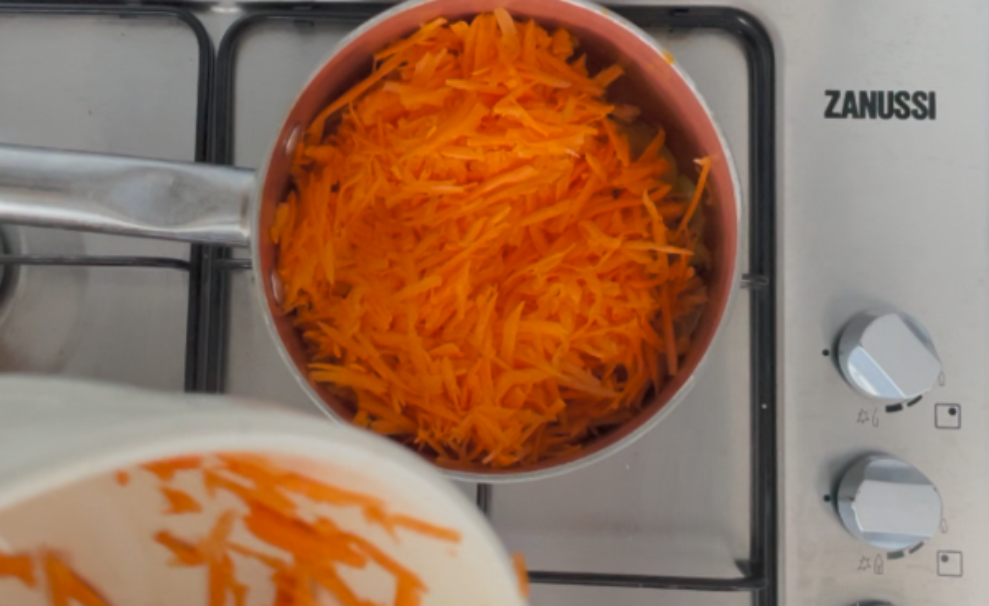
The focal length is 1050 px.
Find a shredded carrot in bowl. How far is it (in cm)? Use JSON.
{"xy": [492, 247], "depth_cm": 38.1}
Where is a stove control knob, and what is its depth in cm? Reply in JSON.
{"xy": [889, 503], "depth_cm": 38.4}
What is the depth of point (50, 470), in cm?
23.5
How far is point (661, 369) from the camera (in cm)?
39.0
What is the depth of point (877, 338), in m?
0.388
